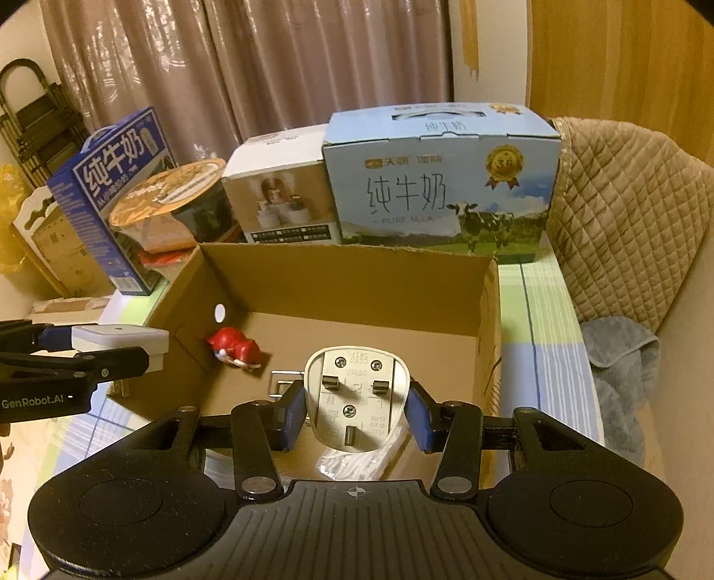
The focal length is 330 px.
Query: Checking: how far is the grey cloth @ (625, 370) from my camera right now?
Result: The depth is 513 millimeters.
Query: Estimate the real-world distance between the surface at (457, 139) and the surface at (169, 474).
Result: It's about 362 millimeters.
Query: Next: the surface at (148, 513) or the quilted cushion, which is closer to the camera?
Result: It looks like the surface at (148, 513) is nearer.
Query: Can the camera see the red figurine right now?
Result: yes
Query: What is the true 3D distance from the surface at (139, 103) to the white three-pin plug @ (354, 396)?
Result: 1737 millimeters or so.
